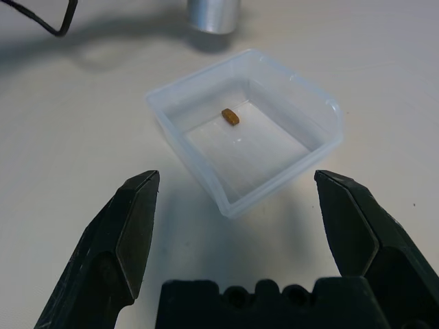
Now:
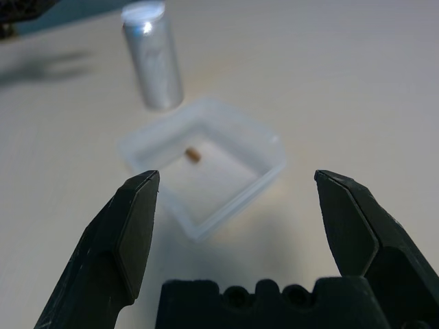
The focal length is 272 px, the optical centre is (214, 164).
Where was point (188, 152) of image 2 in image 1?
[224, 114]
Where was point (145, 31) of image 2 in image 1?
out of view
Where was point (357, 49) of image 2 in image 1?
out of view
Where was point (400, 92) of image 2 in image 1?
out of view
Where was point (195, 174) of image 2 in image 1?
[232, 140]
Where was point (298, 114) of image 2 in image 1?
[361, 77]
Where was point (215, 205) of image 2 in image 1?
[254, 180]
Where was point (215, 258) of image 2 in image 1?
[250, 242]
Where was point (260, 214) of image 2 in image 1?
[307, 196]
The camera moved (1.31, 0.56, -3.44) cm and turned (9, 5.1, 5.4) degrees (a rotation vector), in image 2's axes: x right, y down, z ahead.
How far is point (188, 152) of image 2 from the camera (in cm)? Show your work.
Same point in image 1: (224, 114)
Lens distortion: small
Corrected for the turn = (224, 114) rotated by (-9, -5.1, -5.4) degrees = (197, 158)
Parallax in x = 197 − 188 = 9 px, too small to triangulate
Depth ≈ 27.4 cm
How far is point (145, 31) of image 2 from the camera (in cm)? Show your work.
Same point in image 1: out of view, so can't triangulate
Depth ≈ 28.9 cm
